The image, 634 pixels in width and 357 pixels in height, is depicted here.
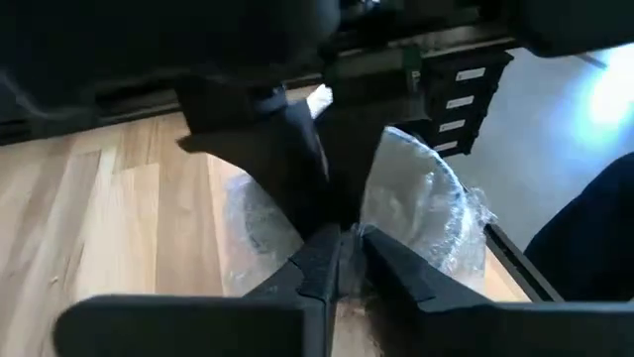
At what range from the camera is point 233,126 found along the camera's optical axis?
10.9 cm

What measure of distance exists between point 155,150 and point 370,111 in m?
0.258

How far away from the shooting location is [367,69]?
97mm

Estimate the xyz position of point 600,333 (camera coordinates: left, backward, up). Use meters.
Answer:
(-0.031, -0.036, -0.017)

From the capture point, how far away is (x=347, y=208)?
0.131 meters

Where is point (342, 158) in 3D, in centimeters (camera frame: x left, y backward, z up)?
(-0.8, -11.7, 0.8)

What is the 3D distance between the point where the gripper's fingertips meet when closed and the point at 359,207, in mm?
23

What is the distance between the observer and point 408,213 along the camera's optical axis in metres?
0.146

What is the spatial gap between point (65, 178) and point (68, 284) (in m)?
0.112

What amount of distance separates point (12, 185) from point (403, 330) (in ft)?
1.136

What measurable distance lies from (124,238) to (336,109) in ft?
0.673

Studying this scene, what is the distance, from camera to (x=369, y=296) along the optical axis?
0.089m

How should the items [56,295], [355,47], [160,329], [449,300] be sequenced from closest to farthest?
1. [160,329]
2. [449,300]
3. [355,47]
4. [56,295]

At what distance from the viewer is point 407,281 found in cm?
6.6

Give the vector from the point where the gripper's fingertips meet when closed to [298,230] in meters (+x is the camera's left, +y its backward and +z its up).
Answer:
(0.019, -0.024, -0.001)

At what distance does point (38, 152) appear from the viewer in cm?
29.9

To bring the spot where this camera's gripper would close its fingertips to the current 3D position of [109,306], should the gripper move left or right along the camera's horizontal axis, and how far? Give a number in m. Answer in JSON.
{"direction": "left", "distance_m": 0.033}

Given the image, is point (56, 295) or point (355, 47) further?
point (56, 295)

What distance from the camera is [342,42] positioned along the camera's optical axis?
0.097 m

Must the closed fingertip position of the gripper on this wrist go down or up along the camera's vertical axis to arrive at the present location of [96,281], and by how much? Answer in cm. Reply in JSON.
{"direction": "down", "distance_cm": 4.7}

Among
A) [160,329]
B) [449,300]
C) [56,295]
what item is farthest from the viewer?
[56,295]

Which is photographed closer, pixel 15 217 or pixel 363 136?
pixel 363 136

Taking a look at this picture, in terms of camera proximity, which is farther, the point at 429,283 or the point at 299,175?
the point at 299,175

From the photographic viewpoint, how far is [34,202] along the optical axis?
0.257m

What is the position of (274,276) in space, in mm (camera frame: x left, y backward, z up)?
(9, -67, -20)

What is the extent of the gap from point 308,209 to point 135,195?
7.67 inches
